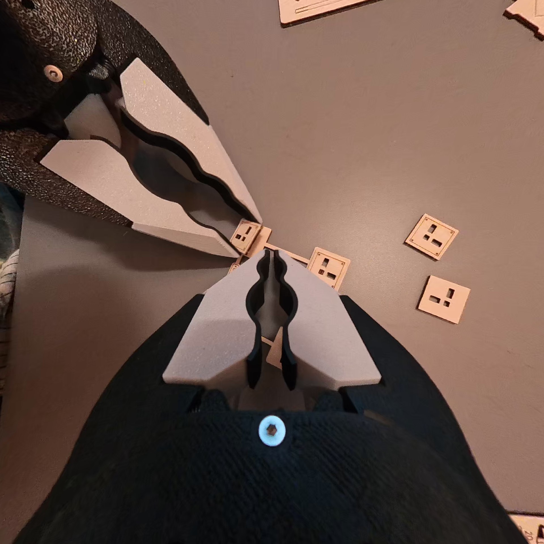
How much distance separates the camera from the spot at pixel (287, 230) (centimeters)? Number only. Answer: 16.5
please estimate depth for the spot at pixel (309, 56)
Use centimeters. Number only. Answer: 18.2
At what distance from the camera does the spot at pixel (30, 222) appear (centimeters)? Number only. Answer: 21.0
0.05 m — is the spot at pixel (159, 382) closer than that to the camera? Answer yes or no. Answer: no
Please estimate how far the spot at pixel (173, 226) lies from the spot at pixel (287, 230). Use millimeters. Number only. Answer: 77
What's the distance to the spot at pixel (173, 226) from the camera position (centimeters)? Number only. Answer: 12.6
